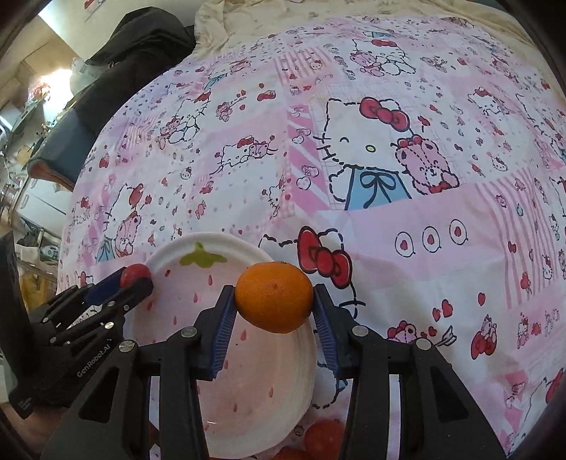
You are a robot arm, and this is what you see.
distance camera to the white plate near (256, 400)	13.4 cm
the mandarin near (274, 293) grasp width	3.8 cm
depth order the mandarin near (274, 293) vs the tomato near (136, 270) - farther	the tomato
